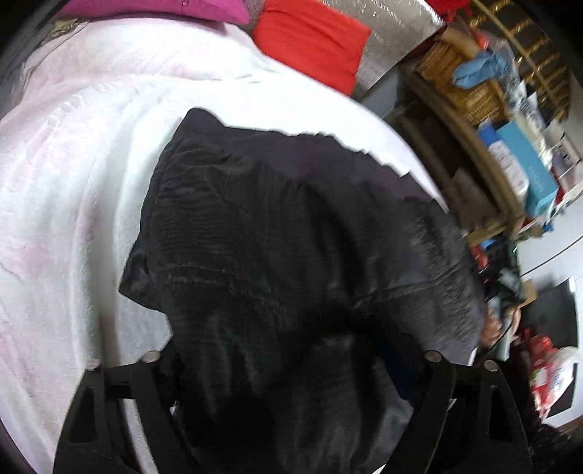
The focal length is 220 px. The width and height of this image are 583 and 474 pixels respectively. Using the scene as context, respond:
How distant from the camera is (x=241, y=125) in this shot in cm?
23.7

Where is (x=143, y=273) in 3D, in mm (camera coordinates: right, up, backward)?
(-85, -13, -108)

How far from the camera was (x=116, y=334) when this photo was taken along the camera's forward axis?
0.314 ft

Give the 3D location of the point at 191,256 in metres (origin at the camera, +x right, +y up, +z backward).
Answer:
(-0.048, -0.003, -0.100)

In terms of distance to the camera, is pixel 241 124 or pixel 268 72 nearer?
pixel 241 124

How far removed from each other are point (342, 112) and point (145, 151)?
44.2cm

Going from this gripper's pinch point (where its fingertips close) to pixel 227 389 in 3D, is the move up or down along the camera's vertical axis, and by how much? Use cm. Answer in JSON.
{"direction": "down", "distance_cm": 2.0}

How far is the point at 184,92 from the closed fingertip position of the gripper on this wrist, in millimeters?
303

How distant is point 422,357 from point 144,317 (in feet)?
0.485

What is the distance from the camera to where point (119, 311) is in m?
0.102

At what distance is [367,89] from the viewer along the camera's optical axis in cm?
77.6

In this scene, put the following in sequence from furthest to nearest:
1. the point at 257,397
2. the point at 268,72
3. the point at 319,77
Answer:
the point at 319,77, the point at 268,72, the point at 257,397

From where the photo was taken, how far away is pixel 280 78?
0.367 m

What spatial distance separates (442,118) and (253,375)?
3.077 feet

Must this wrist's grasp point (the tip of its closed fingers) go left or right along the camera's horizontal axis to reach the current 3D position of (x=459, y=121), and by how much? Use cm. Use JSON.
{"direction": "right", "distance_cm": 57.7}

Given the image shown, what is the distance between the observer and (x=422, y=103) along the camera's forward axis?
0.798 metres

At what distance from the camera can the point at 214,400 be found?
6.9 centimetres

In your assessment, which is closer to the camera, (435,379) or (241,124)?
(435,379)

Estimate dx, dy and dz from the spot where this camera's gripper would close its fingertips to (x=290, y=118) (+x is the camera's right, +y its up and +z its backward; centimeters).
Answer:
(0.1, 24.0, -17.4)

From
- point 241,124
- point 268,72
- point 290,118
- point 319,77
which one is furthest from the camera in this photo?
point 319,77

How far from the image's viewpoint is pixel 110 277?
105mm

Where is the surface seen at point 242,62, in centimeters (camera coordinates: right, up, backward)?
(-8.9, 34.3, -29.4)

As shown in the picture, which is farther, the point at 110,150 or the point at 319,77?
the point at 319,77

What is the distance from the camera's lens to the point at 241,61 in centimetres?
29.1

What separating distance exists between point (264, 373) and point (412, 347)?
63 millimetres

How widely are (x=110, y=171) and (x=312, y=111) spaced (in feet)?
1.162

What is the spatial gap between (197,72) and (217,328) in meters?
0.388
